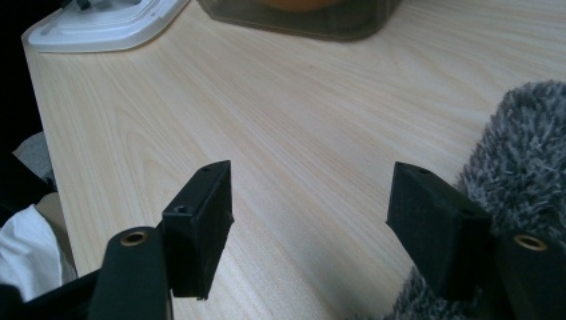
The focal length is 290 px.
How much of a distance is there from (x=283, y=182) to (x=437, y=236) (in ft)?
0.34

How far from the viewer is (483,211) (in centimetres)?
6.6

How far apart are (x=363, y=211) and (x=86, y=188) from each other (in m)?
0.20

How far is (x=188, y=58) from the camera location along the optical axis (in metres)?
0.27

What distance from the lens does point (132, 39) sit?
0.31m

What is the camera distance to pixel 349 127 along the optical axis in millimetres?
175

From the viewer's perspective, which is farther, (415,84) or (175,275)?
(415,84)

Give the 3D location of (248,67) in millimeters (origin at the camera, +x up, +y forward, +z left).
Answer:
(76, 238, 28)

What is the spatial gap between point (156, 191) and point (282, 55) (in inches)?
5.53

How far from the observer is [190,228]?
0.222 feet

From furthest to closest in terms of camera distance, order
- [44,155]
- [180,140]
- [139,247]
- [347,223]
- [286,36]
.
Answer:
[44,155] → [286,36] → [180,140] → [347,223] → [139,247]

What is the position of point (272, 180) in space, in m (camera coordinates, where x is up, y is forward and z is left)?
(-0.012, 0.170, 0.006)

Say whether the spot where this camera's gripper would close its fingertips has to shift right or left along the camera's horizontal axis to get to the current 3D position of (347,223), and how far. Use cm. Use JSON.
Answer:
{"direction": "right", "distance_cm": 2.3}

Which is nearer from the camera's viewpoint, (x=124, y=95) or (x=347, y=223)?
(x=347, y=223)

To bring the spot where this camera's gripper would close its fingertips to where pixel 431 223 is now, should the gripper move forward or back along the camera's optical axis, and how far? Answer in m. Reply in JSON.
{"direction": "back", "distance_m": 0.039}

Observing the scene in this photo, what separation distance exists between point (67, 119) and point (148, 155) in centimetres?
13.0

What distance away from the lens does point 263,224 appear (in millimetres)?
156

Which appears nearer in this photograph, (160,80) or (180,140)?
(180,140)

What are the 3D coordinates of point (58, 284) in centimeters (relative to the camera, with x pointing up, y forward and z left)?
(-12.0, 27.7, 21.6)

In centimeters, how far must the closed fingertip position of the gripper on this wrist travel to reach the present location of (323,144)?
6.5

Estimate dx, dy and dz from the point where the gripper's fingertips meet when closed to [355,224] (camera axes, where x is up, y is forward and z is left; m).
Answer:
(-0.025, 0.030, -0.027)

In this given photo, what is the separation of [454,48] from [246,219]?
0.17 meters

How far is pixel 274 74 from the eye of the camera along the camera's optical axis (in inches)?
8.79

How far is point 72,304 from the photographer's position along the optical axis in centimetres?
6.1

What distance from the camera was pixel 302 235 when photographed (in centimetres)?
14.7

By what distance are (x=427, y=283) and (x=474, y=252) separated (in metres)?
0.02

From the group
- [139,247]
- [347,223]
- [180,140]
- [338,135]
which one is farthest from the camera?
[180,140]
